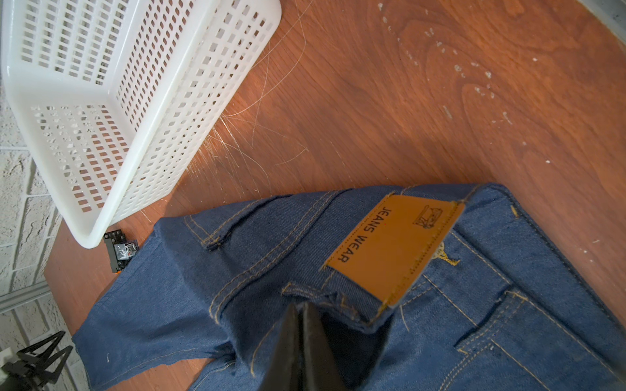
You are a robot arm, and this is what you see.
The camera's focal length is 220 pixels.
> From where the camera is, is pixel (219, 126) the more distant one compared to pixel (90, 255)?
nope
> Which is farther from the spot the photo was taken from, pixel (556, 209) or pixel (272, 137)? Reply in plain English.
Pixel (272, 137) sits farther back.
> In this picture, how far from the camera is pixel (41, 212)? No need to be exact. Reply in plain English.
0.50 m, roughly.
